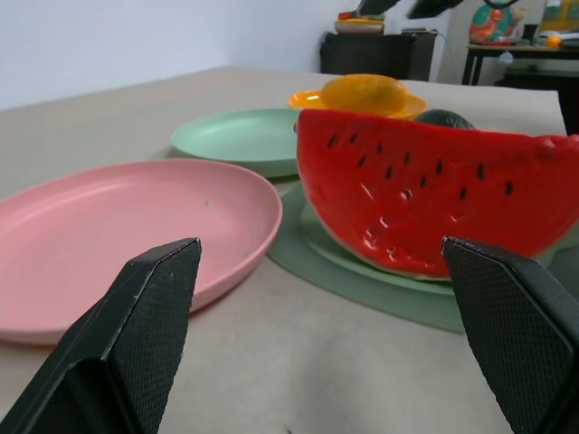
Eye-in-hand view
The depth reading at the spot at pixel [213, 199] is 10.8 inches.
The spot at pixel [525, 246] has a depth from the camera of 5.9 inches.
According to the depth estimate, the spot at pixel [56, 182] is 10.8 inches from the camera.
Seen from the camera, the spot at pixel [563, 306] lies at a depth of 2.4 inches.
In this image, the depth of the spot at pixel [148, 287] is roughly 2.8 inches.
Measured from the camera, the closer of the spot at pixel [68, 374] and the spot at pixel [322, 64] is the spot at pixel [68, 374].
